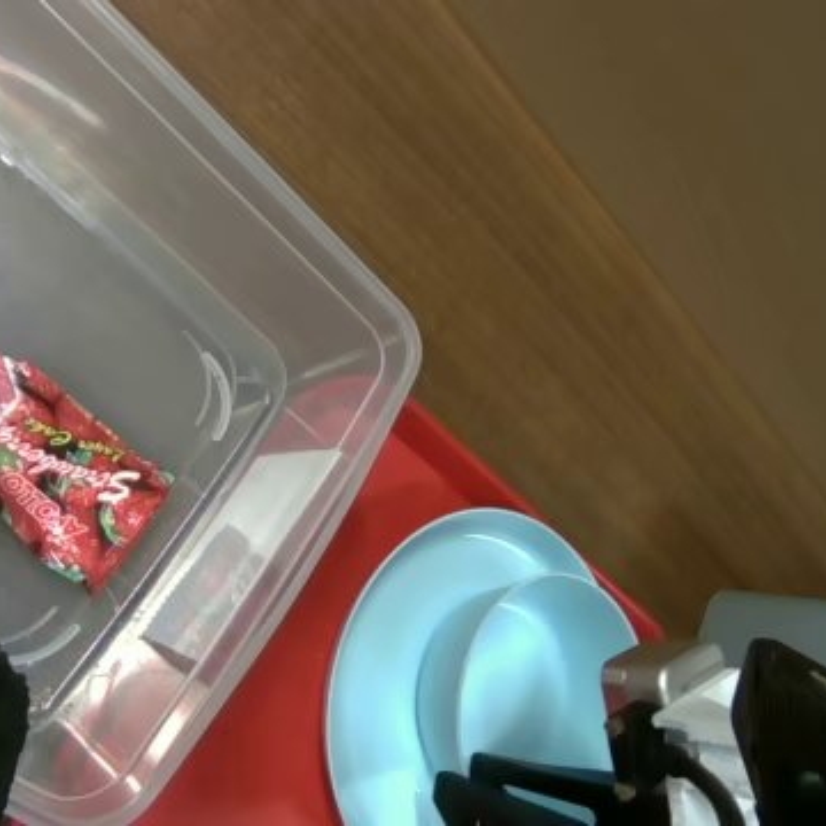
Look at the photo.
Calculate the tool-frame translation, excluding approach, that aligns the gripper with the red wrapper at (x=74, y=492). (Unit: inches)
4.4 in left; 2.9 in down.

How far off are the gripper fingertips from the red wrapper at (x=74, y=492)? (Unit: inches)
8.3 in.

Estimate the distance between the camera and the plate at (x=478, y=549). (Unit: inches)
15.1 in.

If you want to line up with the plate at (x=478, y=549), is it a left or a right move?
Right.

